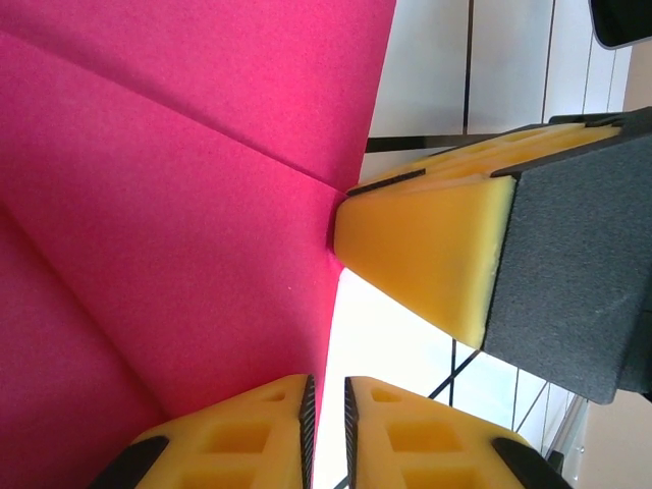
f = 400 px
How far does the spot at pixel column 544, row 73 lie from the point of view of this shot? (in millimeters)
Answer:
211
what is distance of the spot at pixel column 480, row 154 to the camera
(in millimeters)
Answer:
102
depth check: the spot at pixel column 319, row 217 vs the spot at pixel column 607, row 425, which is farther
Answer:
spot at pixel column 607, row 425
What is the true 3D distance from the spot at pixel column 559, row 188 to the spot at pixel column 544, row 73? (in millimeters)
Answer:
175
